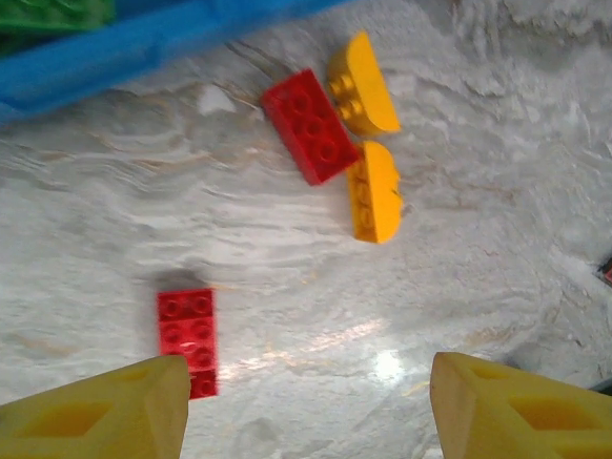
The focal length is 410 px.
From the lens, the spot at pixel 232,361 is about 26.2 cm away.
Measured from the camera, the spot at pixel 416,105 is 29.6 cm away.
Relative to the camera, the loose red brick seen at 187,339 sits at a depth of 23.2 cm.
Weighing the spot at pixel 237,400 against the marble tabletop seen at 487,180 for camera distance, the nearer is the spot at pixel 237,400.
